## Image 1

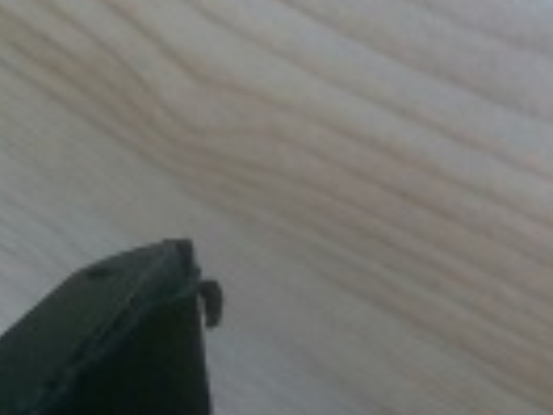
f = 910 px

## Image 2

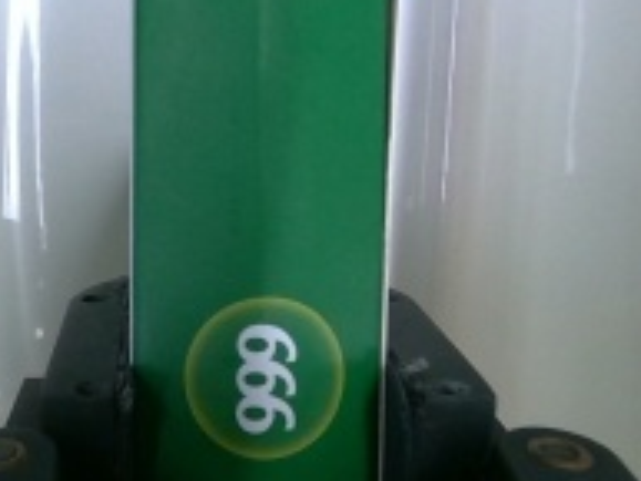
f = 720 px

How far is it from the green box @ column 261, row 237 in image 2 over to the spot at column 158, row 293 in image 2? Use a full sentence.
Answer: The direct distance between the green box @ column 261, row 237 in image 2 and the spot at column 158, row 293 in image 2 works out to 0.5 inches.
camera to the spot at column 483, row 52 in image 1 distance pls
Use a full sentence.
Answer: The range from the camera to the spot at column 483, row 52 in image 1 is 6.3 inches.
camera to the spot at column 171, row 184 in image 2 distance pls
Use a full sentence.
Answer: The spot at column 171, row 184 in image 2 has a depth from the camera of 3.0 inches.
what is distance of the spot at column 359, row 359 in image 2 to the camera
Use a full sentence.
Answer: The depth of the spot at column 359, row 359 in image 2 is 3.2 inches.
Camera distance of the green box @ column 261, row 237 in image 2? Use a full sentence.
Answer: The range from the camera to the green box @ column 261, row 237 in image 2 is 3.0 inches.
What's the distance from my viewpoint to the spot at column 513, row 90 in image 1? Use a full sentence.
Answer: The camera sees the spot at column 513, row 90 in image 1 at a depth of 6.3 inches.
